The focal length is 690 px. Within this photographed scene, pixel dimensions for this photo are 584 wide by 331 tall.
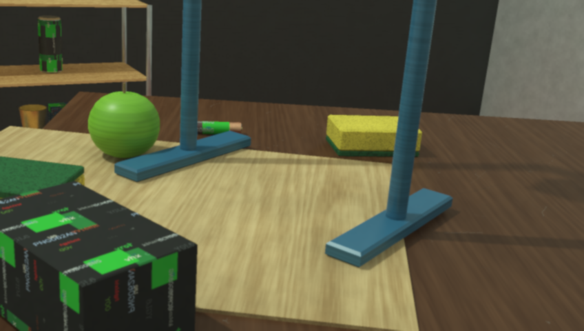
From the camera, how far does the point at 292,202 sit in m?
0.60

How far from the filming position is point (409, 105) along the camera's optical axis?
523 millimetres

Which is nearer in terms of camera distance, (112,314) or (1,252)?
(112,314)

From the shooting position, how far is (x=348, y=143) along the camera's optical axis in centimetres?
74.1

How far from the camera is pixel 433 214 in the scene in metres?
0.59

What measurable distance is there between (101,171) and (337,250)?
256mm

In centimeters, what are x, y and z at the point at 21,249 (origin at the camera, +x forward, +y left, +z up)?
(37.0, 14.4, -4.5)

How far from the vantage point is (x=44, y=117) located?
1.76m

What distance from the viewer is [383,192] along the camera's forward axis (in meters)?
0.65

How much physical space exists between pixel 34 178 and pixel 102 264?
0.681 feet

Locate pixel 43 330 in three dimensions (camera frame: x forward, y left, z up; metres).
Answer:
(0.371, 0.133, -0.088)

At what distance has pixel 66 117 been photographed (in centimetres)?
80.4

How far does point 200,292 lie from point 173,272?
0.07 m

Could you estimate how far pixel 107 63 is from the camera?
6.099ft

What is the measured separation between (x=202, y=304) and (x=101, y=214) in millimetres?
84

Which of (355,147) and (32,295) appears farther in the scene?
(355,147)
